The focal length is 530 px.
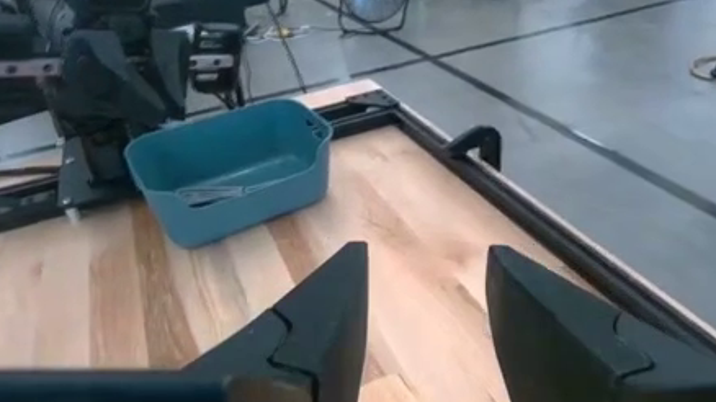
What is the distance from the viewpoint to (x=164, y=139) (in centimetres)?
60.3

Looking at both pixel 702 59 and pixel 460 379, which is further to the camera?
pixel 702 59

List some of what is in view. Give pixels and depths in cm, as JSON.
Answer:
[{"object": "teal bin", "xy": [231, 170], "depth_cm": 65.4}]

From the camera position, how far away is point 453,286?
46.5 centimetres

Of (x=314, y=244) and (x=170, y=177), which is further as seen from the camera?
(x=170, y=177)

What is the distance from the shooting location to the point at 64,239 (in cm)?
57.8

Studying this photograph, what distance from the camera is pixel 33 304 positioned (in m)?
0.50

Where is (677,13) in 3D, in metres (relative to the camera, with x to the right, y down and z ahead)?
(2.450, -1.434, 3.882)

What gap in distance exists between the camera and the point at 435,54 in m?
3.63

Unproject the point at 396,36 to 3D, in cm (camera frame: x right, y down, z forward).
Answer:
(29.9, -126.9, 403.5)

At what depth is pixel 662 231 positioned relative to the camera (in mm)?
1860

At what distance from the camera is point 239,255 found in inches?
20.88

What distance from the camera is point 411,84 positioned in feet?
10.67

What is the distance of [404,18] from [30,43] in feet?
14.21

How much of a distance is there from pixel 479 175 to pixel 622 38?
361.9 cm

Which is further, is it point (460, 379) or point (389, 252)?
point (389, 252)

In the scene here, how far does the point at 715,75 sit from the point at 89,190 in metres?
3.37

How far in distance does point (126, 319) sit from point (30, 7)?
26.1 centimetres
